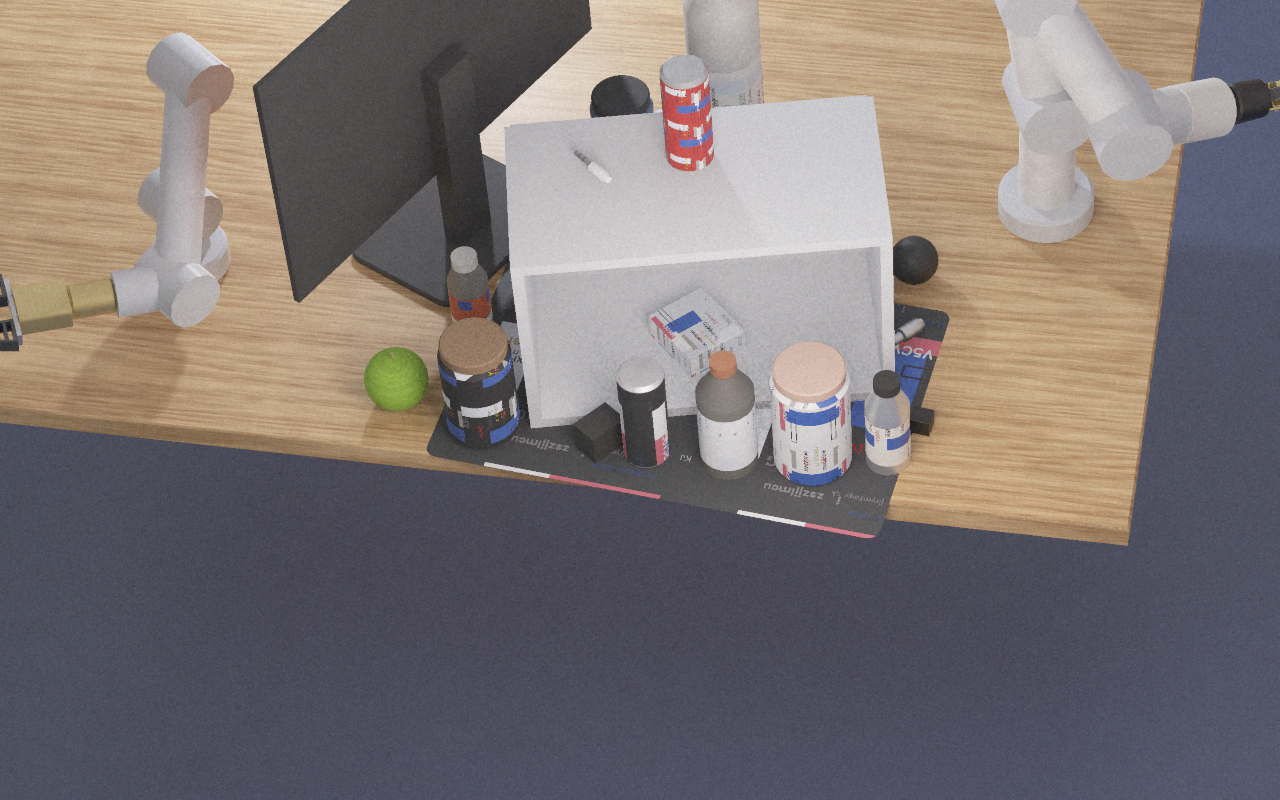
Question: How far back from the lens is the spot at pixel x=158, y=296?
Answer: 416 cm

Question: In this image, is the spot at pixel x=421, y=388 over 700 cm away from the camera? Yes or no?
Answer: No

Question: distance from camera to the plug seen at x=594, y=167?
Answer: 408 cm

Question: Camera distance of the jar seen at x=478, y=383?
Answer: 409 cm

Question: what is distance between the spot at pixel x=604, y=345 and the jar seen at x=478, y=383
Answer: 22 cm

